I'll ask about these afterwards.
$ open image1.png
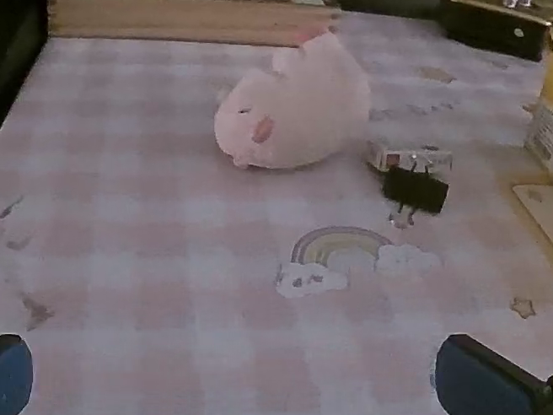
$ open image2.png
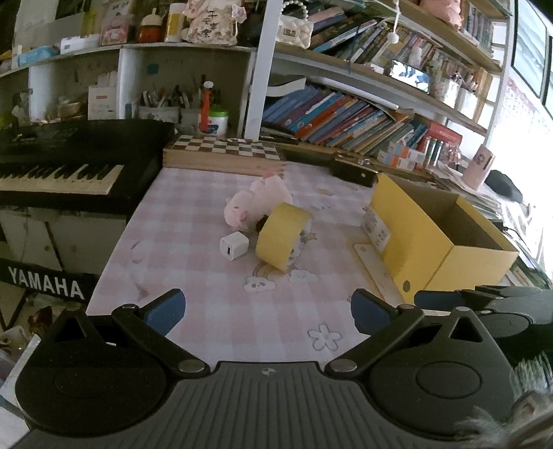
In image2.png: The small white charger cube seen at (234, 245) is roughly 4.2 centimetres across.
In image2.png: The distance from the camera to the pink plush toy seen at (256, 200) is 36.7 centimetres.
